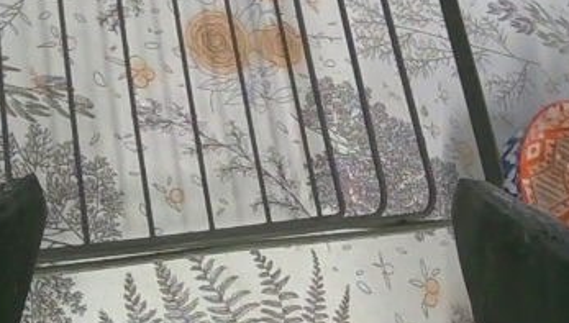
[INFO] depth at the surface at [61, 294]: 31.7cm
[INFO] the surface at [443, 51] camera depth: 47.9cm
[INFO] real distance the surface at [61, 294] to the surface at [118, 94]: 10.2cm
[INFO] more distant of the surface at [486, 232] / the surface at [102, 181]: the surface at [102, 181]
